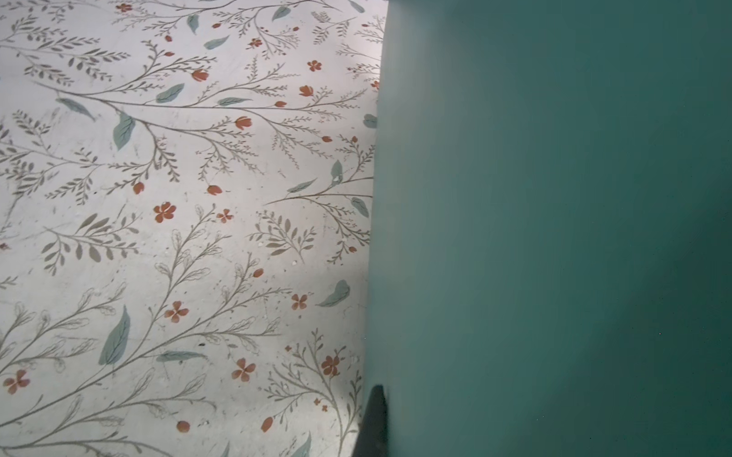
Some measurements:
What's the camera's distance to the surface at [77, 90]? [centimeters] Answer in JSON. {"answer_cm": 30.0}
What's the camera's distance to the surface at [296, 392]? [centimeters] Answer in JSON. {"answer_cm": 20.9}
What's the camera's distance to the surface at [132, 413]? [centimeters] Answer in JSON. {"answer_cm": 19.7}
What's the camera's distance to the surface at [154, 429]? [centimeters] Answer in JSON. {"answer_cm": 19.4}
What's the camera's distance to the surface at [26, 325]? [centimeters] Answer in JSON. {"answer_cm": 21.3}
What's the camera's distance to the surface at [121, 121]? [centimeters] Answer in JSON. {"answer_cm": 29.0}
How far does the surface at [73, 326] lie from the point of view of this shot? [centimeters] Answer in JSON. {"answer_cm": 21.5}
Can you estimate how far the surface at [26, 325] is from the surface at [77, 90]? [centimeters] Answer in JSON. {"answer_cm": 20.1}
